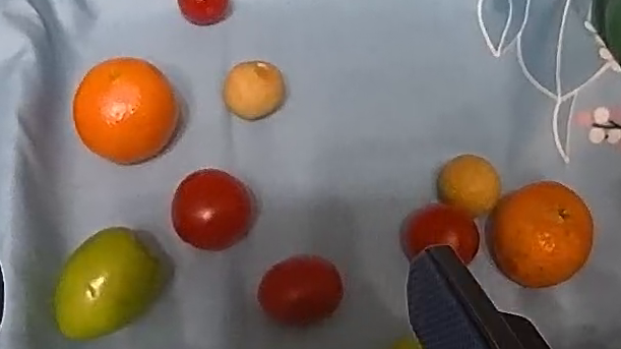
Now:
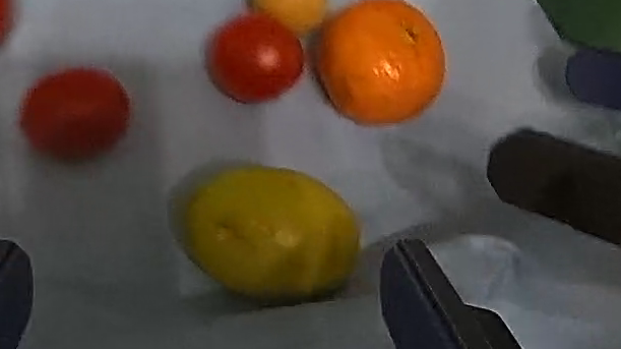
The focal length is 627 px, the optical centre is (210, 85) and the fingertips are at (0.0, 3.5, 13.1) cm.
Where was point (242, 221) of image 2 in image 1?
out of view
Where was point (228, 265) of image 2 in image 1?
out of view
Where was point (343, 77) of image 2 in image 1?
[508, 254]
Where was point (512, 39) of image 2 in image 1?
out of view
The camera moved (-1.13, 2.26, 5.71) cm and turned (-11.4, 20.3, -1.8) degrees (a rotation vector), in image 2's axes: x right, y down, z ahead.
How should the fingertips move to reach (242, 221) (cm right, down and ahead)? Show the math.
Same point in image 1: out of view, so can't triangulate
Estimated depth ≈ 15.0 cm
Right of the camera = (x − centre x) × depth ÷ focal length = (242 − 210) × 15.0 ÷ 627 = 0.8 cm
Down from the camera = (y − centre y) × depth ÷ focal length = (221 − 85) × 15.0 ÷ 627 = 3.3 cm
From the fingertips = (right, down, depth) − fingertips = (0.8, 3.3, 15.0) − (0.0, 3.5, 13.1) = (0.8, -0.2, 1.9) cm
Between the fingers? no
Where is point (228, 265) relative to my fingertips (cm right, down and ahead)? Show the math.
Same point in image 1: out of view, so can't triangulate
Estimated depth ≈ 14.9 cm
Right of the camera = (x − centre x) × depth ÷ focal length = (228 − 210) × 14.9 ÷ 627 = 0.4 cm
Down from the camera = (y − centre y) × depth ÷ focal length = (265 − 85) × 14.9 ÷ 627 = 4.3 cm
From the fingertips = (right, down, depth) − fingertips = (0.4, 4.3, 14.9) − (0.0, 3.5, 13.1) = (0.4, 0.8, 1.8) cm
Between the fingers? no
